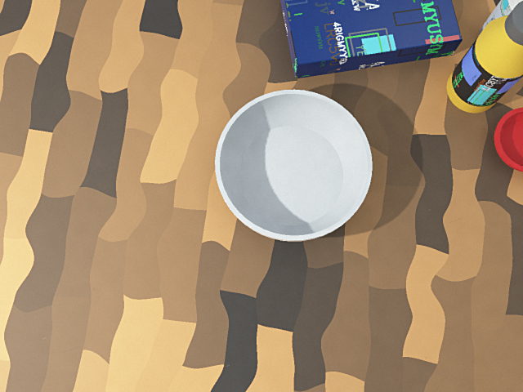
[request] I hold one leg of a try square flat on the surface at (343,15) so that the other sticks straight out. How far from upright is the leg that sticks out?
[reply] 0 degrees
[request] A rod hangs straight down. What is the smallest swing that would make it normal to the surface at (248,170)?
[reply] 0 degrees
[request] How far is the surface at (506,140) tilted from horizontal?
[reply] 0 degrees
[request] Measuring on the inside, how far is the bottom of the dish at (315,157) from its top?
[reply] 36mm
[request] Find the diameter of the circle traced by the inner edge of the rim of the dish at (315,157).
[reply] 120mm
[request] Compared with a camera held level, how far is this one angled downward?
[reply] 76 degrees
